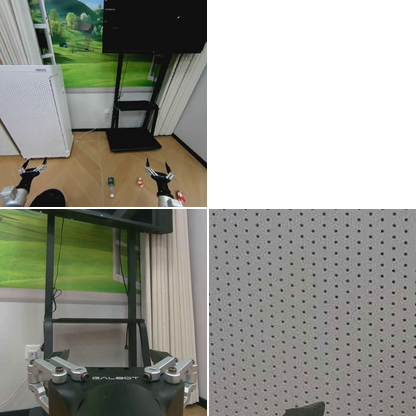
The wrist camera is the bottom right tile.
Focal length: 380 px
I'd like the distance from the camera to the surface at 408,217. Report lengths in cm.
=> 51.7 cm
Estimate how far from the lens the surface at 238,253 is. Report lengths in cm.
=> 60.4 cm
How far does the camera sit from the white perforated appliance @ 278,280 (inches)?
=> 23.2 in
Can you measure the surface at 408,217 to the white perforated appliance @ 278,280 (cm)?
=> 21.6 cm
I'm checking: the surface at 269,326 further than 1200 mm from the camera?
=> no
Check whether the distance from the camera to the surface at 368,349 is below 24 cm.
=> no
